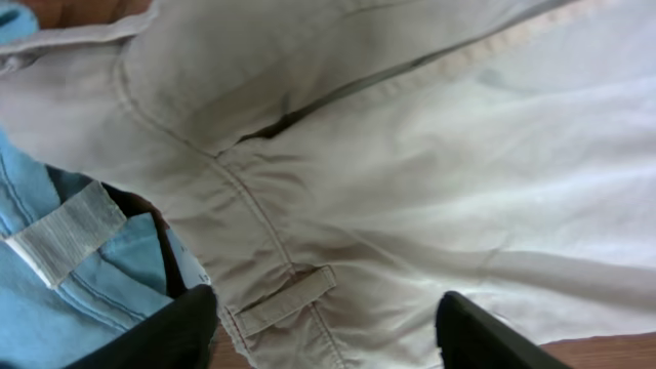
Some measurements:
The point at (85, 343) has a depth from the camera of 15 centimetres.
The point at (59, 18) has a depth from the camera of 17 centimetres.
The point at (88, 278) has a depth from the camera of 15 centimetres.
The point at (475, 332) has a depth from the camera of 7 centimetres.
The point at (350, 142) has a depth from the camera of 17 centimetres.
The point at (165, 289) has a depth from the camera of 19 centimetres.
